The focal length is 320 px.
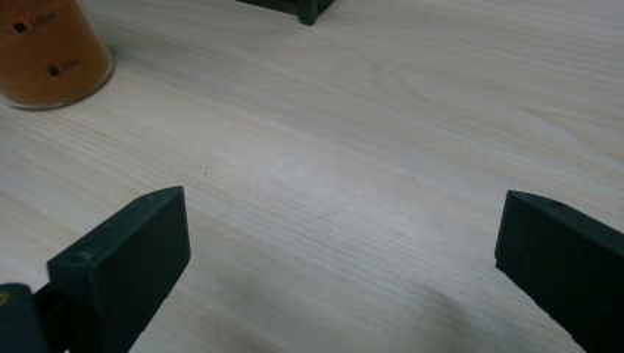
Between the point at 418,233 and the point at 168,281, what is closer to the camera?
the point at 168,281

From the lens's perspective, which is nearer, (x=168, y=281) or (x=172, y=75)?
(x=168, y=281)

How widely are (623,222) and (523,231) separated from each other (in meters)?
0.13

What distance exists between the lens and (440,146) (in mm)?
197

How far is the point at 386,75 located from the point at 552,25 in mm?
177

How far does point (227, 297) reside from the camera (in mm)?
141

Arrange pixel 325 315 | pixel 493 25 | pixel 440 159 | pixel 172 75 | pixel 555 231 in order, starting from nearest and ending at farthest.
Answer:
pixel 555 231, pixel 325 315, pixel 440 159, pixel 172 75, pixel 493 25

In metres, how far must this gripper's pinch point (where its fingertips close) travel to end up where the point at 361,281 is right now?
0.06

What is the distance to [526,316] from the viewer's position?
137 millimetres

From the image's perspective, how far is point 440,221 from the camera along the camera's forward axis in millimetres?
165

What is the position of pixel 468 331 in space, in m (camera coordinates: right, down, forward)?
(0.066, 0.066, 0.134)

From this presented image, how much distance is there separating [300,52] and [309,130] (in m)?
0.09

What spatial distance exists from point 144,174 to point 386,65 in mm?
185

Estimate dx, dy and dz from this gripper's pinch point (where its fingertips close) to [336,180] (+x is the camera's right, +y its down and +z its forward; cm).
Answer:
(0.5, -0.4, 6.8)

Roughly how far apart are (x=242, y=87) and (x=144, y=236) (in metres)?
0.18

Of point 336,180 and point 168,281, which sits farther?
point 336,180

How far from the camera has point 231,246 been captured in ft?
0.51

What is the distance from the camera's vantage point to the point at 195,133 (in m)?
0.20

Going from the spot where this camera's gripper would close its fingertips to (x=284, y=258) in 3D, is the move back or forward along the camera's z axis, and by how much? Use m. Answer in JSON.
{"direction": "forward", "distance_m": 0.040}

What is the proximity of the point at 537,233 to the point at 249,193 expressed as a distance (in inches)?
5.14

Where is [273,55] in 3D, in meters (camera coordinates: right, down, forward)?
(-0.030, -0.095, 0.251)

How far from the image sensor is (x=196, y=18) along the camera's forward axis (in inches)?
11.10

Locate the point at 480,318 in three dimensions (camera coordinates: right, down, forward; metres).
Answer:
(0.073, 0.061, 0.137)

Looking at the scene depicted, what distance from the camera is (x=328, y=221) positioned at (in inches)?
6.47

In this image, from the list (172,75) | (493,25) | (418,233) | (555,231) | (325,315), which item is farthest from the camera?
(493,25)

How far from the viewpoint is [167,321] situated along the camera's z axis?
0.441ft

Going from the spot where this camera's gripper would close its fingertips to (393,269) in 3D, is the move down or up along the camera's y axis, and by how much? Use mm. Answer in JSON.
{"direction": "down", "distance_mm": 37}
